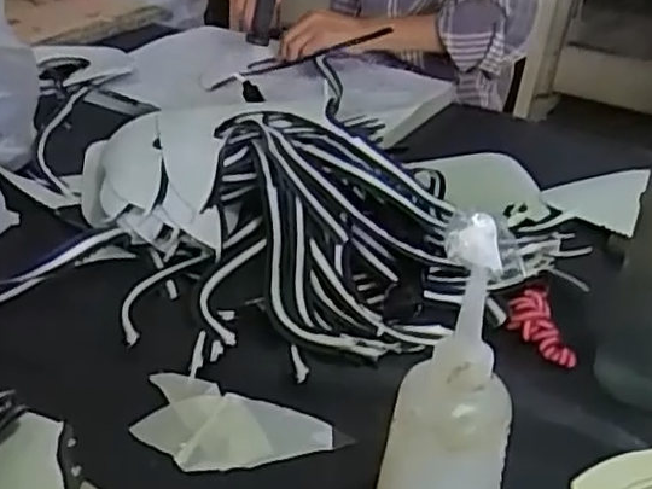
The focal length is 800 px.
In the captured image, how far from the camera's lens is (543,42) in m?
2.553

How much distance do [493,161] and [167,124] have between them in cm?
35.1

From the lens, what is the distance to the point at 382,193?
27.73 inches

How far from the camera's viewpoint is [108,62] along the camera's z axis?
3.371 feet

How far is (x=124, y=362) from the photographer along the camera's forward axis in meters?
0.551

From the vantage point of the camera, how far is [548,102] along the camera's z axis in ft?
8.668

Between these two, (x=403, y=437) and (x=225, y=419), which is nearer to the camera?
(x=403, y=437)

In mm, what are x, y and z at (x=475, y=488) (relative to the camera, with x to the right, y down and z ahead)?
(78, 128, 424)

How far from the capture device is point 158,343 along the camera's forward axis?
567 mm

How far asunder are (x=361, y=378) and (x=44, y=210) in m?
0.347

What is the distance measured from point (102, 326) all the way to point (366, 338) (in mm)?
196

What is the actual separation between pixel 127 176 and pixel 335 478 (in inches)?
14.83

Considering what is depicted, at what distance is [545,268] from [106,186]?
0.392 metres

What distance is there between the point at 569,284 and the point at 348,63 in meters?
0.514

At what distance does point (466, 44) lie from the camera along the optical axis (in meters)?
0.993

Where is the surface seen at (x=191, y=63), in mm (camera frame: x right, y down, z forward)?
(-179, -240, 1045)

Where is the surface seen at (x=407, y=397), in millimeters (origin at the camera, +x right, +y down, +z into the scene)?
(42, 80, 419)

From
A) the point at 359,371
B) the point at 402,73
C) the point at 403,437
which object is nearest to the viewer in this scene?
the point at 403,437

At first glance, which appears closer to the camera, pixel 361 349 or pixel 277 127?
pixel 361 349

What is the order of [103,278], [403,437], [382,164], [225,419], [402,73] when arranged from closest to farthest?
1. [403,437]
2. [225,419]
3. [103,278]
4. [382,164]
5. [402,73]

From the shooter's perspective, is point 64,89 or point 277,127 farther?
point 64,89

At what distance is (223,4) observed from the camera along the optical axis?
1442mm

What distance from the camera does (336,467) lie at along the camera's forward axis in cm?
48.2
